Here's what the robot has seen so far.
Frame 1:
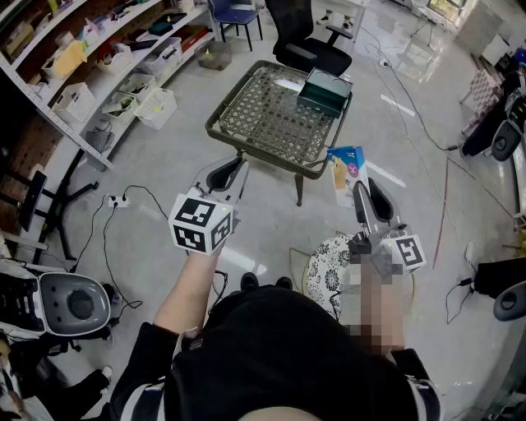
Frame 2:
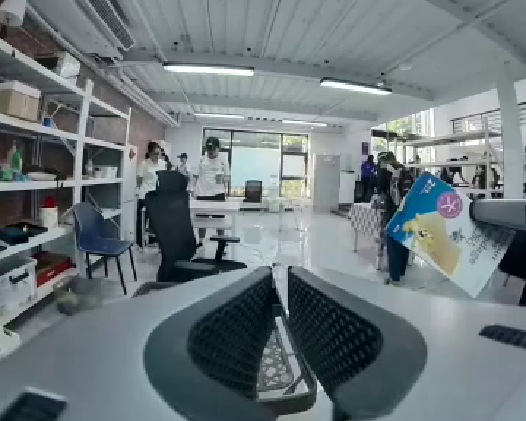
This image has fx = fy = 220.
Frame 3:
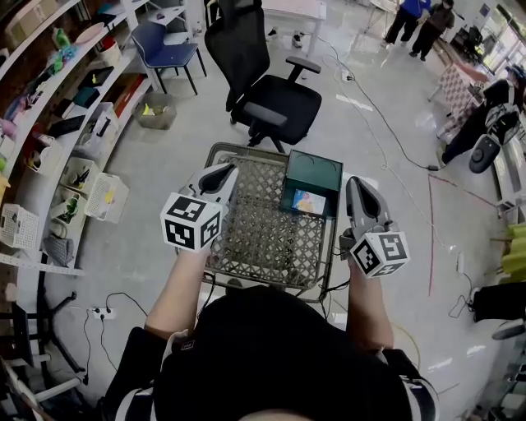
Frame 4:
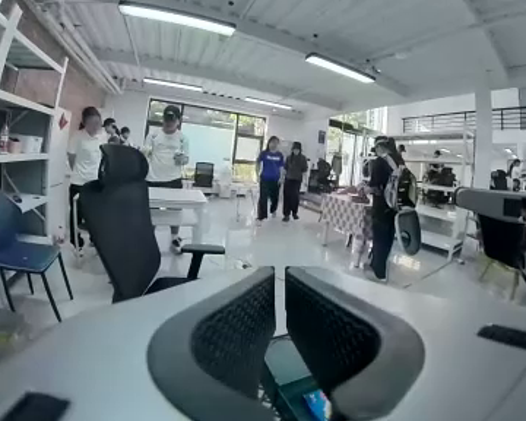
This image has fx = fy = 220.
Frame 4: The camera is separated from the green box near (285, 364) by 48 centimetres.
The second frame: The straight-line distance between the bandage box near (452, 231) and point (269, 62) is 323 centimetres.
